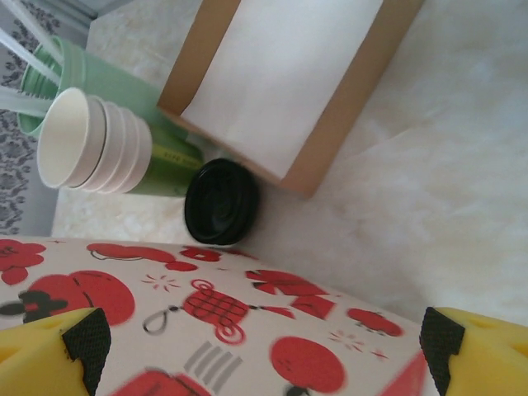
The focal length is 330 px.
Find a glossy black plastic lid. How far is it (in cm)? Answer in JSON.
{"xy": [223, 193], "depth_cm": 34.5}
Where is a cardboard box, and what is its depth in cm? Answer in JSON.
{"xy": [274, 78], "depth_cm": 33.7}
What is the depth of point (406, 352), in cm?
19.6
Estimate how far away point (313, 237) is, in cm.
30.1
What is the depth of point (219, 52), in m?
0.389
